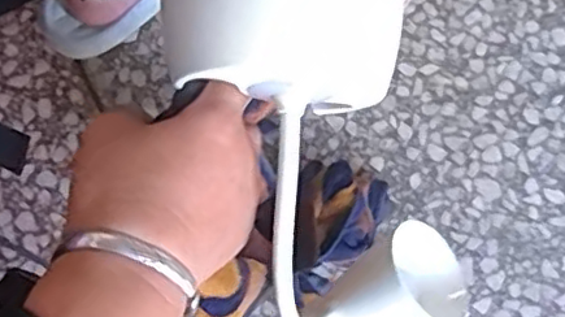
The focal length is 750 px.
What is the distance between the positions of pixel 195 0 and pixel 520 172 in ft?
1.63

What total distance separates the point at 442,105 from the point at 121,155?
1.606ft

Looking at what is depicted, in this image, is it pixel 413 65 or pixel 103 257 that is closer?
pixel 103 257

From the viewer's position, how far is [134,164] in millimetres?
295

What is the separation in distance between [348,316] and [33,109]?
393 millimetres

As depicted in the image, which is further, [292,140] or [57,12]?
[57,12]

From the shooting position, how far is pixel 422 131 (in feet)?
2.38

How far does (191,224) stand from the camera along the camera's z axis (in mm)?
297

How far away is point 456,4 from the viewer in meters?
0.76

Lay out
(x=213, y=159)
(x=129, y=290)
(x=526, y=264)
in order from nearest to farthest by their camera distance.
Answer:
(x=129, y=290), (x=213, y=159), (x=526, y=264)

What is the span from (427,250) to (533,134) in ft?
0.77

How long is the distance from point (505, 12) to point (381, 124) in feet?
0.58

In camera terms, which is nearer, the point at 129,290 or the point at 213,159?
the point at 129,290

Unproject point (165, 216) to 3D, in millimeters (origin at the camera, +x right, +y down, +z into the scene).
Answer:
(-44, 22, 289)

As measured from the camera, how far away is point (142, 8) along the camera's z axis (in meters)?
0.73

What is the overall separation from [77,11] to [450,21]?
37.3 cm

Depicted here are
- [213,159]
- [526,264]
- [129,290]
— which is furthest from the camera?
[526,264]

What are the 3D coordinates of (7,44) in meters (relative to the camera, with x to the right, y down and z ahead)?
(-0.274, -0.114, 0.754)

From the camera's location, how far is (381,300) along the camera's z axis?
51.8cm

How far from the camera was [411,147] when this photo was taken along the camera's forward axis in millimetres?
723

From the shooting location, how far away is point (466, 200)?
711mm

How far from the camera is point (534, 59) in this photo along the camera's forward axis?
0.74m

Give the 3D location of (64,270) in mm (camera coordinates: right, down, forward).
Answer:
(-77, 39, 271)
